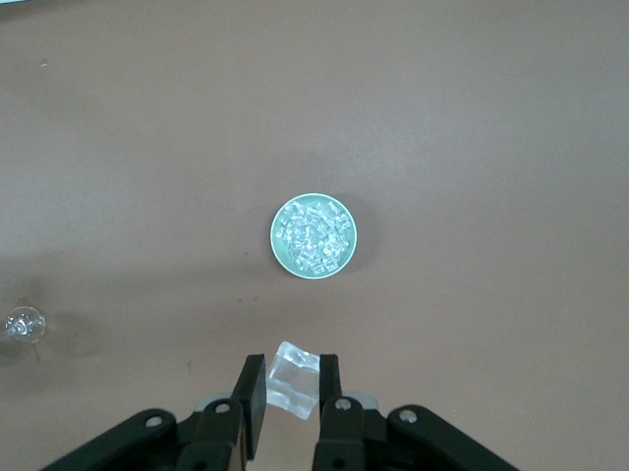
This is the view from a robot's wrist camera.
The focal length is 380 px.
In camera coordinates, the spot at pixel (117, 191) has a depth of 651 millimetres.
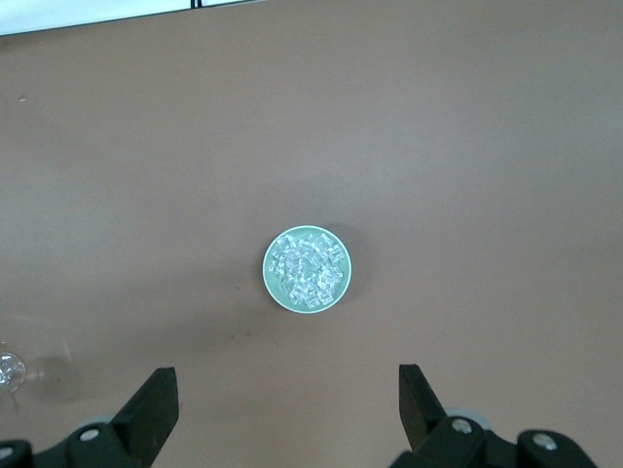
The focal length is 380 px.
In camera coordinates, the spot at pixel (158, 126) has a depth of 610 millimetres.
